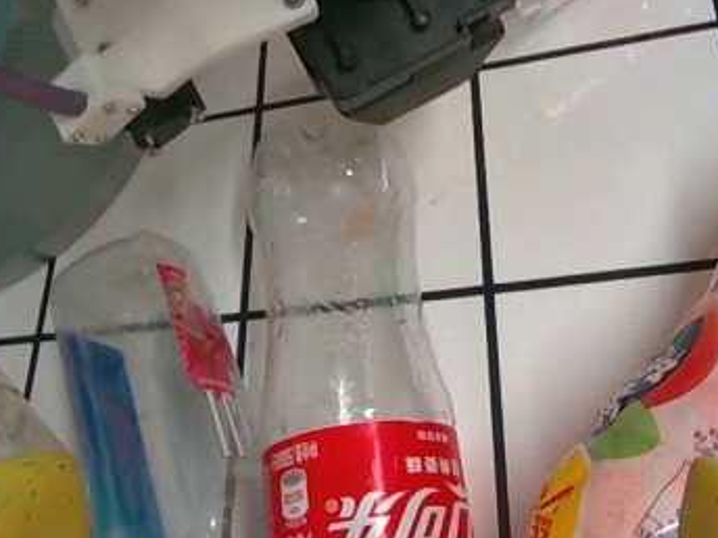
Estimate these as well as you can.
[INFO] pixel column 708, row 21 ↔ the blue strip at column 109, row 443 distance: 27.9 cm
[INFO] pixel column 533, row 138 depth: 32.4 cm
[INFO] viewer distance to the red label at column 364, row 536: 22.9 cm
